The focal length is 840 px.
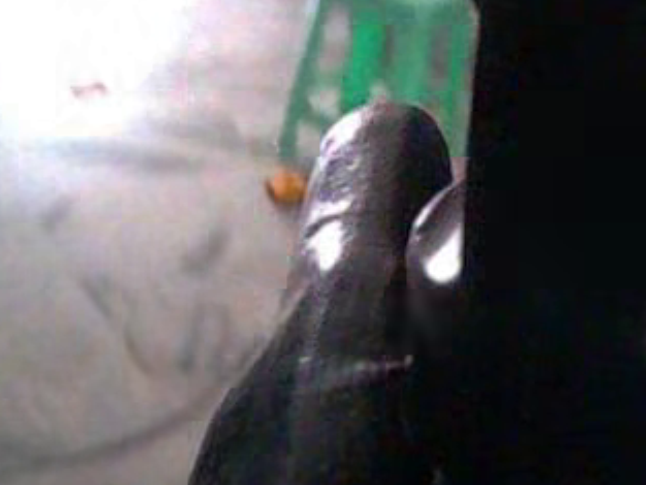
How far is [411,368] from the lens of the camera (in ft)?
0.20

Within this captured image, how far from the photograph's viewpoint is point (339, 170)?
0.288ft

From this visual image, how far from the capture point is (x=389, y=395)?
61mm

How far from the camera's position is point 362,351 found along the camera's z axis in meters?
0.06

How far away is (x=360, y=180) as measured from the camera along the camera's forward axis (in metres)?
0.08

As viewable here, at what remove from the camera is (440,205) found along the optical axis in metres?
0.06
